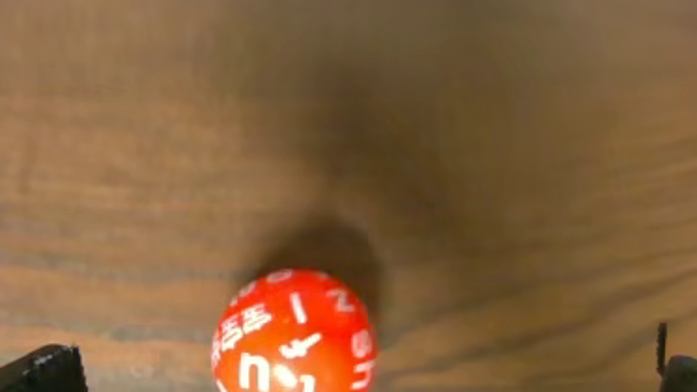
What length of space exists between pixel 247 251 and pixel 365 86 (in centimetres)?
9.7

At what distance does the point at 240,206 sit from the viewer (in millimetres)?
275

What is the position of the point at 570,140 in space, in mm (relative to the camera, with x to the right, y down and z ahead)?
(114, -28, 308)

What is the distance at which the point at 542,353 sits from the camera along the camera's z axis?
285mm

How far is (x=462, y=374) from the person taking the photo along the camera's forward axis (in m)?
0.277

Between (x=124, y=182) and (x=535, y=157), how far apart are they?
19.6cm

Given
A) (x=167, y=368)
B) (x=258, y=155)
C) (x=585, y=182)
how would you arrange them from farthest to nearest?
(x=585, y=182) → (x=258, y=155) → (x=167, y=368)

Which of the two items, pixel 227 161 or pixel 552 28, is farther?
pixel 552 28

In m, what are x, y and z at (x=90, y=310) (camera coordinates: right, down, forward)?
(-0.108, 0.048, 0.258)

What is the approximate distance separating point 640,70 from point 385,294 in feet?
0.610

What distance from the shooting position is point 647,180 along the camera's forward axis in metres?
0.310

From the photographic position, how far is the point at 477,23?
12.25 inches

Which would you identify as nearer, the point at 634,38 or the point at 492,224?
the point at 492,224

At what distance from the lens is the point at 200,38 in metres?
0.286

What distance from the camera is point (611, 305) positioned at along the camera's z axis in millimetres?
295

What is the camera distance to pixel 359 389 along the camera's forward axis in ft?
0.716

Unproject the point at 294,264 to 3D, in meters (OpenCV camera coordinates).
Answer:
(-0.024, 0.030, 0.275)

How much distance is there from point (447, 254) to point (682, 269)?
0.125 metres

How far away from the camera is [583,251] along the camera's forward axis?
0.297 metres

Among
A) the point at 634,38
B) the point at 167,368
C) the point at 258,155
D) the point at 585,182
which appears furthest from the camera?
the point at 634,38

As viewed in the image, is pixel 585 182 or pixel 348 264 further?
pixel 585 182

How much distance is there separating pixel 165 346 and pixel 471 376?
0.136 metres

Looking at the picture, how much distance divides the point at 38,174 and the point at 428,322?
184 mm
